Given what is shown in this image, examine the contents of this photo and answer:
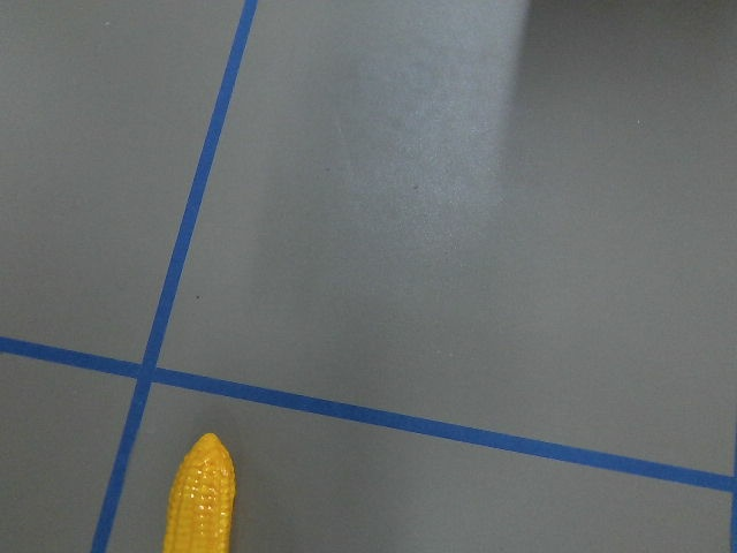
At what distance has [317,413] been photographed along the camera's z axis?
0.357 metres

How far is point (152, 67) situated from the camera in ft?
1.342

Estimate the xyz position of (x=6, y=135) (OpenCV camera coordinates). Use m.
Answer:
(-0.273, -0.105, 0.398)

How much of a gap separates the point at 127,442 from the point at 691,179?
43.9 centimetres

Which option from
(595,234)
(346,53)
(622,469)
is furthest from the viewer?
(346,53)

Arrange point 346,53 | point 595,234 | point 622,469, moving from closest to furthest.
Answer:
point 622,469, point 595,234, point 346,53

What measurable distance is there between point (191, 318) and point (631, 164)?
1.105 ft

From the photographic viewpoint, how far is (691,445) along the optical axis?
0.352 metres

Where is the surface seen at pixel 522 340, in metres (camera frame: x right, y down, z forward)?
(0.106, 0.045, 0.366)

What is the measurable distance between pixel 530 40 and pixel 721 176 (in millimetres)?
175

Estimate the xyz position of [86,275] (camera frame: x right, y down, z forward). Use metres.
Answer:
(-0.200, 0.001, 0.376)

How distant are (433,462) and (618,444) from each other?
0.124 m

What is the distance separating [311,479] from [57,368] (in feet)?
0.624

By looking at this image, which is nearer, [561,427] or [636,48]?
[561,427]

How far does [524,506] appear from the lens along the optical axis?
0.345 meters

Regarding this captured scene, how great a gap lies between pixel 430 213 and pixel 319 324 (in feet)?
0.368

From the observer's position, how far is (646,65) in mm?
408

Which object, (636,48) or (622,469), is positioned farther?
(636,48)

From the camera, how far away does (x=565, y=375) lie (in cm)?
36.1

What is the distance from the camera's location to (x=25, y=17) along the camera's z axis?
1.373 ft

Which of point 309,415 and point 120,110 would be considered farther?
point 120,110

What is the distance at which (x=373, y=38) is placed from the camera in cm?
41.3

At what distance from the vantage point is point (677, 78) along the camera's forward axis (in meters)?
0.406
